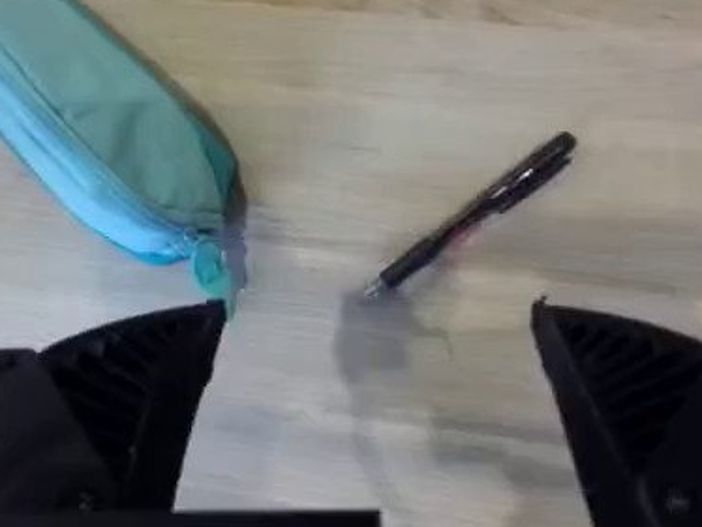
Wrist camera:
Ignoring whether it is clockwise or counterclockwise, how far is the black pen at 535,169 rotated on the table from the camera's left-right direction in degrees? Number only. 38
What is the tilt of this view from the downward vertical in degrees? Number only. 9
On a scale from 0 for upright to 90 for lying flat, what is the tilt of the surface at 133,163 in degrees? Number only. 30
